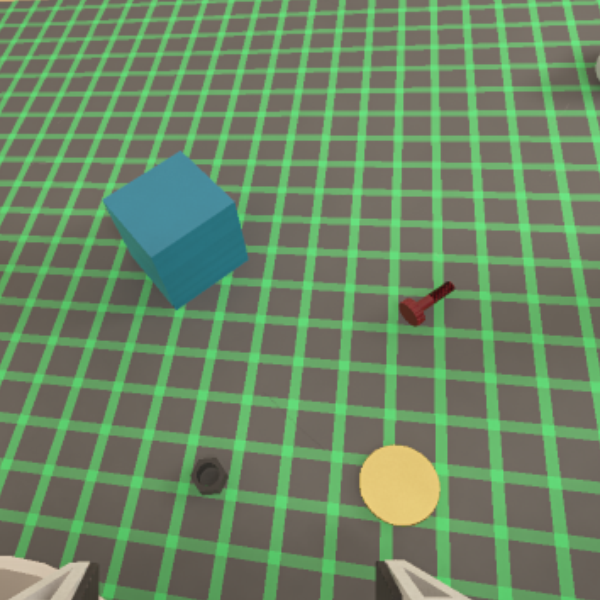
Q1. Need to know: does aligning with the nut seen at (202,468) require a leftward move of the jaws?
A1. Yes.

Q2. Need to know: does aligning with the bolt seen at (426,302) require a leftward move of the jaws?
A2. No.

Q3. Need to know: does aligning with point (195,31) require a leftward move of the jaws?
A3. Yes.

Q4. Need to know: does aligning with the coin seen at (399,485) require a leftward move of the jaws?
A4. No.

